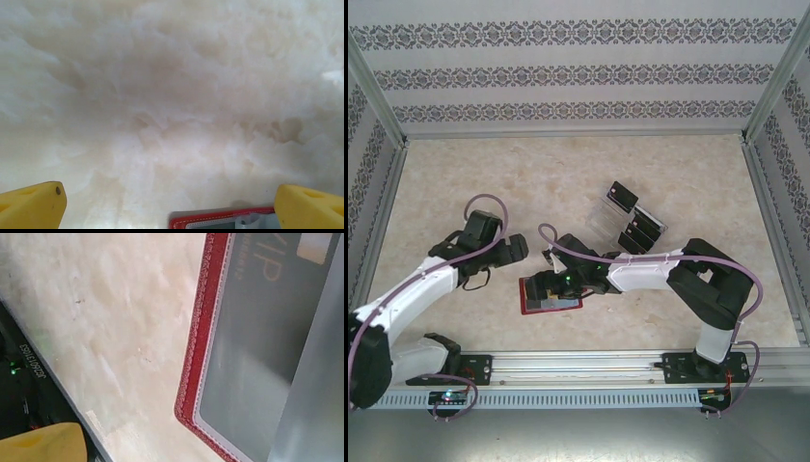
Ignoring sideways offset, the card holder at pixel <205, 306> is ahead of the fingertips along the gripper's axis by 51 mm.
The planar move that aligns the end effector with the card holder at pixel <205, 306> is 8 mm left and 12 mm up.
